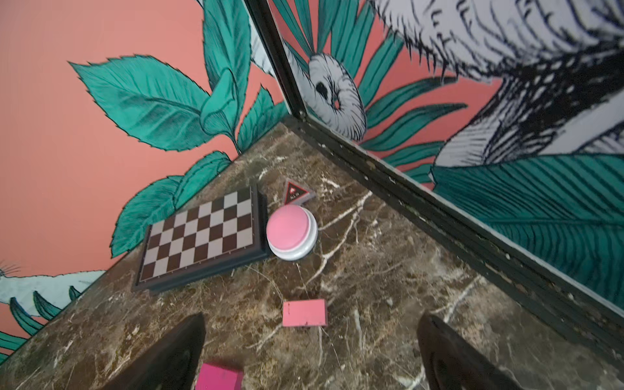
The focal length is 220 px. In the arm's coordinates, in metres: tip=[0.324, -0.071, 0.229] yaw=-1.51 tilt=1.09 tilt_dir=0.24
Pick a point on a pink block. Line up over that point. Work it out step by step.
Pink block: pixel (304, 313)
Going straight down, the gripper lands at: (367, 347)
Error right in the picture ≈ -0.077 m
Error up in the picture ≈ 0.036 m
Picture right, in the arm's axes = (cos(yaw), sin(yaw)) = (cos(-1.51), sin(-1.51)) = (0.061, -0.998)
Picture up, in the arm's axes = (-sin(yaw), cos(yaw)) = (0.998, 0.061)
Move = error right × picture right + error up × picture up = -0.077 × (0.061, -0.998) + 0.036 × (0.998, 0.061) = (0.031, 0.079) m
New position = tip + move = (0.324, -0.071) + (0.031, 0.079) = (0.355, 0.008) m
Length of the move = √(0.031² + 0.079²) = 0.085 m
Lined up before moving (within 0.02 m)? 0.085 ≥ 0.02, so no
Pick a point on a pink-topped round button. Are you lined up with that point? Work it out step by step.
Pink-topped round button: pixel (289, 222)
Going straight down, the gripper lands at: (367, 347)
Error right in the picture ≈ -0.097 m
Error up in the picture ≈ 0.154 m
Picture right, in the arm's axes = (cos(yaw), sin(yaw)) = (cos(-1.51), sin(-1.51)) = (0.061, -0.998)
Picture up, in the arm's axes = (-sin(yaw), cos(yaw)) = (0.998, 0.061)
Move = error right × picture right + error up × picture up = -0.097 × (0.061, -0.998) + 0.154 × (0.998, 0.061) = (0.148, 0.106) m
New position = tip + move = (0.324, -0.071) + (0.148, 0.106) = (0.472, 0.035) m
Length of the move = √(0.148² + 0.106²) = 0.182 m
Lined up (within 0.02 m)? 0.182 ≥ 0.02, so no
